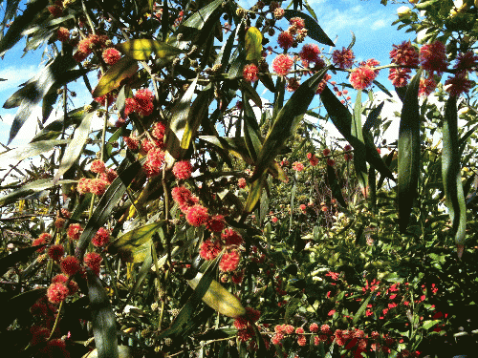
How far does the camera sit from the spot at pixel <452, 197>?
[a] 295 millimeters
[b] 607 millimeters
[c] 1247 millimeters
[d] 2564 millimeters
a
the depth at the scarlet flower at <433, 57>?
[a] 151 millimeters
[b] 642 millimeters
[c] 312 millimeters
c
What's the camera's distance to the elongated leaf at <409, 153>?
[a] 67 millimeters
[b] 173 millimeters
[c] 277 millimeters
[d] 108 millimeters
c
Depth estimate for the spot at pixel <218, 293>, please.
[a] 539 millimeters
[b] 312 millimeters
b
